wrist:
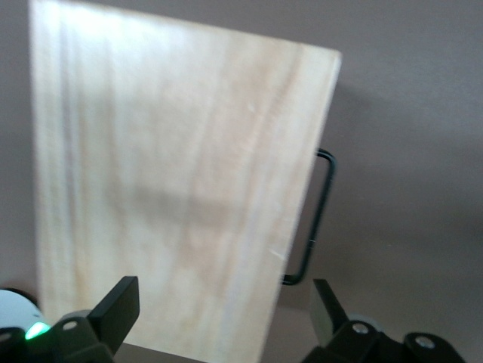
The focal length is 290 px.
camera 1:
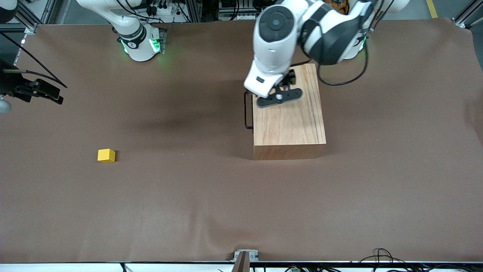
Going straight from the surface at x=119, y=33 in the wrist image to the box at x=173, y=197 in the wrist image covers 15 cm.
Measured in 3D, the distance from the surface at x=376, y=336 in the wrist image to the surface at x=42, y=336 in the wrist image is 12 cm.
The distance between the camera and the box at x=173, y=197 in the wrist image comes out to 28 cm.
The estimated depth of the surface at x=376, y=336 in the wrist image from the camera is 10 cm.
